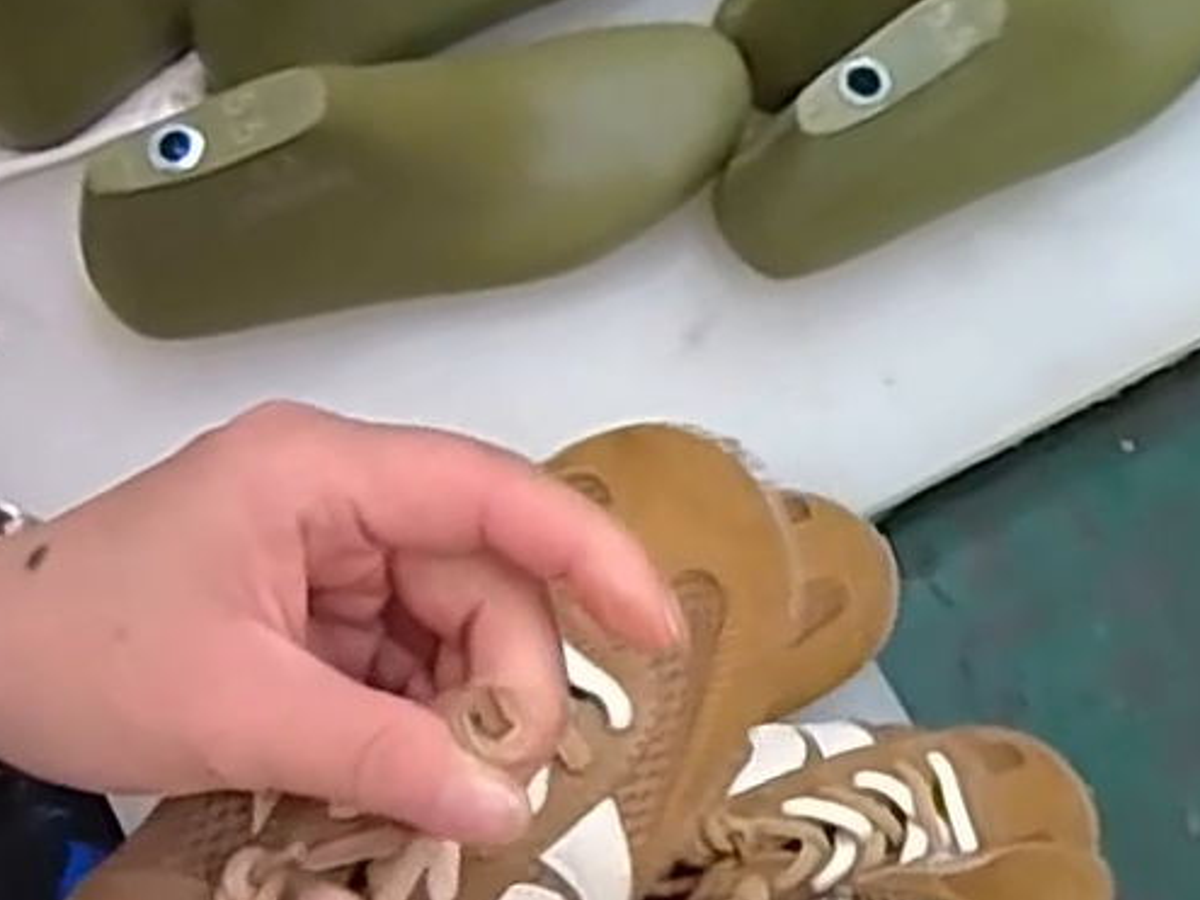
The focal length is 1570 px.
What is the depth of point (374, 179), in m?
0.479
